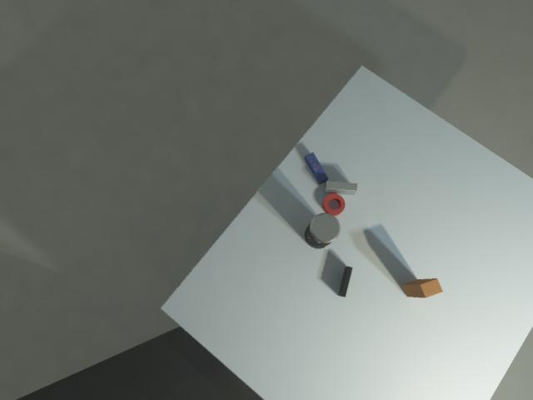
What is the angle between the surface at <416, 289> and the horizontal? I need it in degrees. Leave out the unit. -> 90
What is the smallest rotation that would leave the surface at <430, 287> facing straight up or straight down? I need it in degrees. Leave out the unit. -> 0
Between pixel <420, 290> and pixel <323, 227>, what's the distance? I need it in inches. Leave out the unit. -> 10
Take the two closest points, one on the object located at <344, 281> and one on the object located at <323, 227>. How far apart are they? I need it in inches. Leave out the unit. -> 3
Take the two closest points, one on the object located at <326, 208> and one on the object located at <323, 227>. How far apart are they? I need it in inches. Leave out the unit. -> 1
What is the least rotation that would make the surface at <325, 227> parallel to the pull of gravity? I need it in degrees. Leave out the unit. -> 90
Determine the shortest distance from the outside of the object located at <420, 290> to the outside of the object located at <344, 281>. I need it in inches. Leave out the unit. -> 5
